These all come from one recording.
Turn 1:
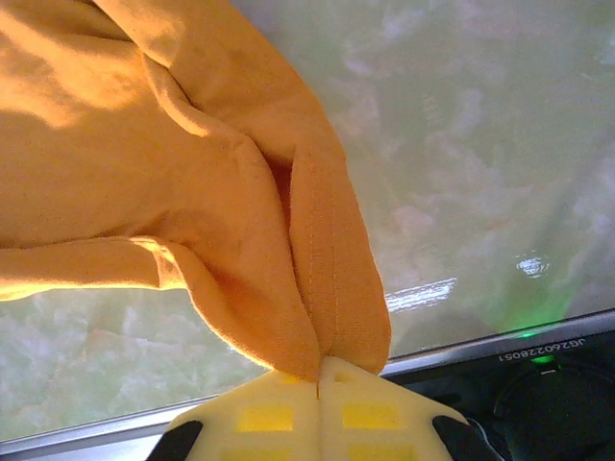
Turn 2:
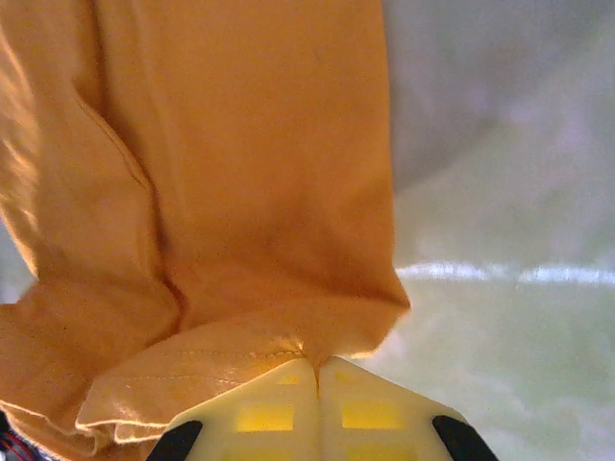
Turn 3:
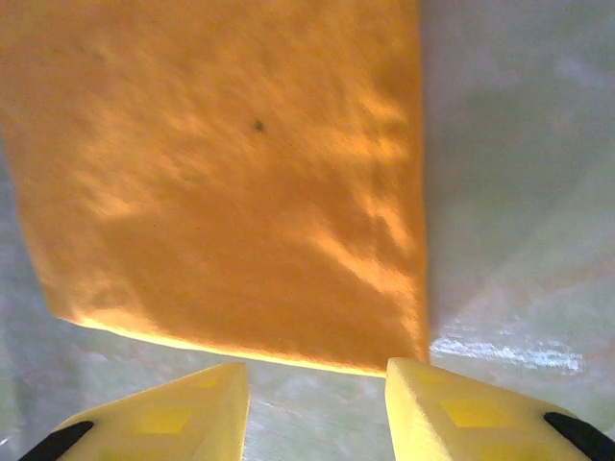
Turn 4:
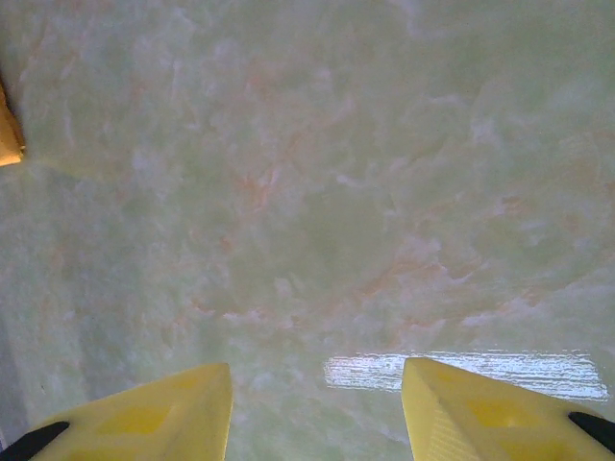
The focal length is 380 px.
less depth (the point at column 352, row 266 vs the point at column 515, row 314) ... the point at column 515, row 314
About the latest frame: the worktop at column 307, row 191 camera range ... 24 centimeters
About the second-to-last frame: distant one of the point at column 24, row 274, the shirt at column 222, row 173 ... the point at column 24, row 274
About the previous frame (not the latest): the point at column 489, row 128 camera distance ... 12 centimeters
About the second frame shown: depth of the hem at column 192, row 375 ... 12 centimeters
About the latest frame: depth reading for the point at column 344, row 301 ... 24 centimeters
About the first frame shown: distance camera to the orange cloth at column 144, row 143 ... 23 centimeters
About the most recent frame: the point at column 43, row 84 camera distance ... 35 centimeters
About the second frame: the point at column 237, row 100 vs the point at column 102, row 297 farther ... the point at column 102, row 297
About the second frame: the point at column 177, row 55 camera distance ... 15 centimeters
